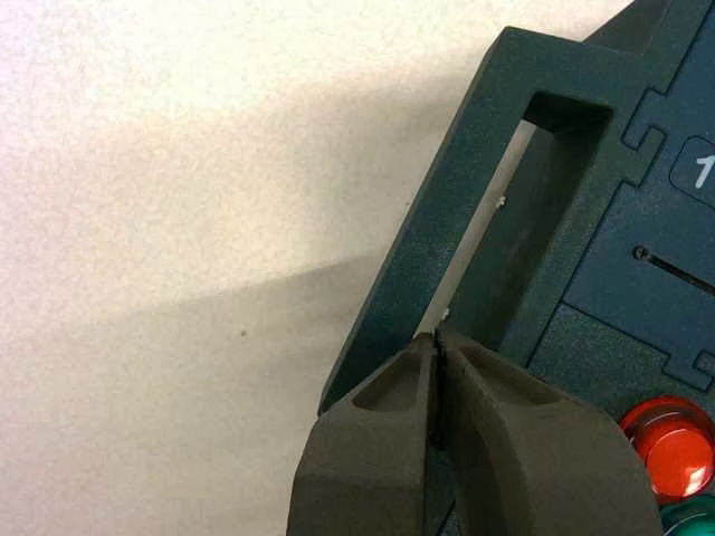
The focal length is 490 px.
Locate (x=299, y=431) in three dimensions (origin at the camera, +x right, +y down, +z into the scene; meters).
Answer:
(-0.025, 0.072, 0.214)

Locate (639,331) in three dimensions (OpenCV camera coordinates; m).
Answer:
(0.077, 0.017, 0.126)

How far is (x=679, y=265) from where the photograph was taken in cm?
12.3

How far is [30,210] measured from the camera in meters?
0.196

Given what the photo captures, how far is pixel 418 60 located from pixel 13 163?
0.516 feet

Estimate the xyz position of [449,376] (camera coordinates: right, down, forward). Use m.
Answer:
(0.022, 0.026, 0.115)

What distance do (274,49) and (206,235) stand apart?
2.98 inches

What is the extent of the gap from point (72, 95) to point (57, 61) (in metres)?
0.012

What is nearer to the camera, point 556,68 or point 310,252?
point 556,68

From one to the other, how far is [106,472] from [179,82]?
0.546 feet

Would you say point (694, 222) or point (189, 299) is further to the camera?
point (189, 299)

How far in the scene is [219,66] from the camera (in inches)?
7.29

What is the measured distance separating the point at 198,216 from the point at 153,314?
45 mm

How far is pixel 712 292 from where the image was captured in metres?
0.123

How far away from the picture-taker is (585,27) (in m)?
0.181

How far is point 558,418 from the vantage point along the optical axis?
80 millimetres

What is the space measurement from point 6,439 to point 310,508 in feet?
0.668

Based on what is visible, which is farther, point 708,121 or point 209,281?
point 209,281

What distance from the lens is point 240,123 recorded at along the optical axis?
0.621ft

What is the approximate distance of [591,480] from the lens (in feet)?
0.219

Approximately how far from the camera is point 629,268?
0.123 meters
